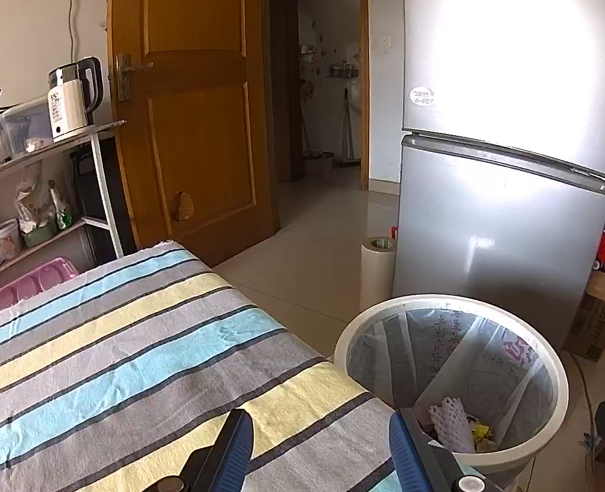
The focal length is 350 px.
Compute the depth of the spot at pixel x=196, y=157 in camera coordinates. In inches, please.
54.9 in
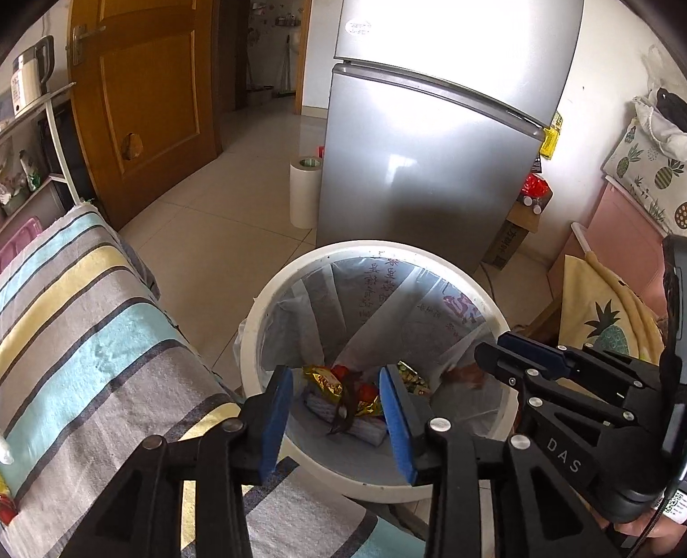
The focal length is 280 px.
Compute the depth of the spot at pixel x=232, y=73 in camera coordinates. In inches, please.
77.6 in
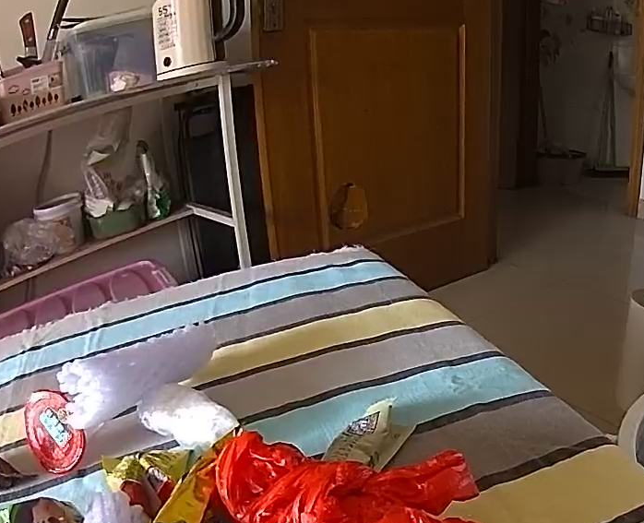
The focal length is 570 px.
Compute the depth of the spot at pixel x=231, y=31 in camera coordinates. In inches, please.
41.1 in
